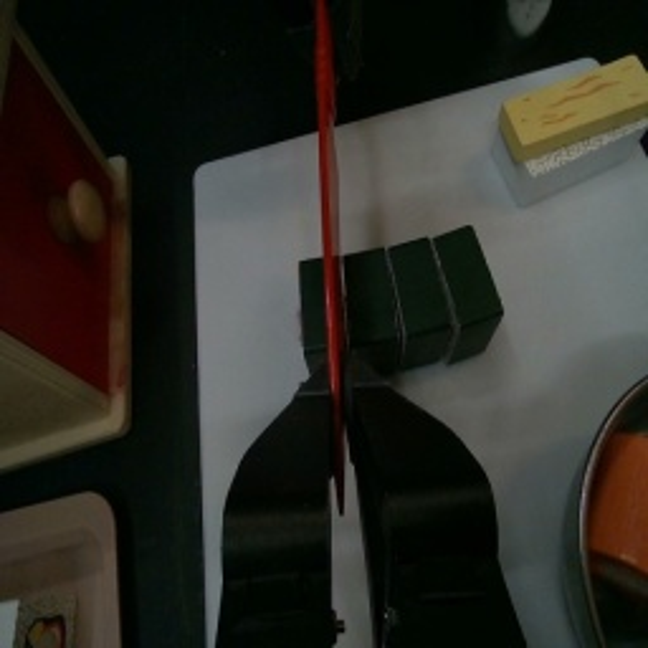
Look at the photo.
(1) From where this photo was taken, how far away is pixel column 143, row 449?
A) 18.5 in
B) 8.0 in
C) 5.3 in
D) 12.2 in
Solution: B
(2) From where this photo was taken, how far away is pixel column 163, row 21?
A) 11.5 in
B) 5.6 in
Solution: A
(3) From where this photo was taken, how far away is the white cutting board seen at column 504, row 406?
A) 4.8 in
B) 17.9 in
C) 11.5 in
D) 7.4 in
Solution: D
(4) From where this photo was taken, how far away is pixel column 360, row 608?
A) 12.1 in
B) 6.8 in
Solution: B
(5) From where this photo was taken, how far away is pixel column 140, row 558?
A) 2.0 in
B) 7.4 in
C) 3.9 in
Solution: B
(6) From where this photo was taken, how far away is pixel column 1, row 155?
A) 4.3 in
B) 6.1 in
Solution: B
